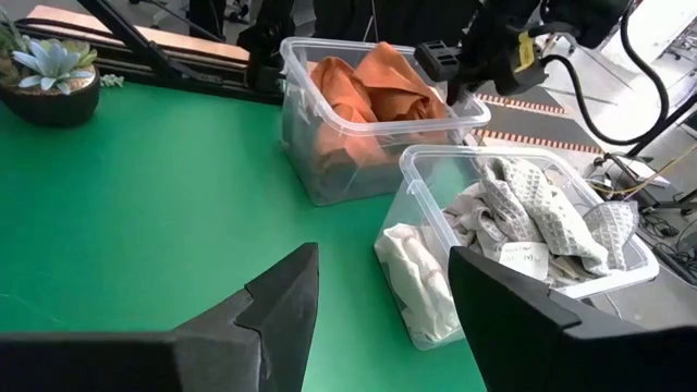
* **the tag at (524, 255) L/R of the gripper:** Right
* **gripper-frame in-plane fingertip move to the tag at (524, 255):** 4.5 inches to the right, then 2.9 inches down
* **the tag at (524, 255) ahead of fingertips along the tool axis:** 5.0 inches
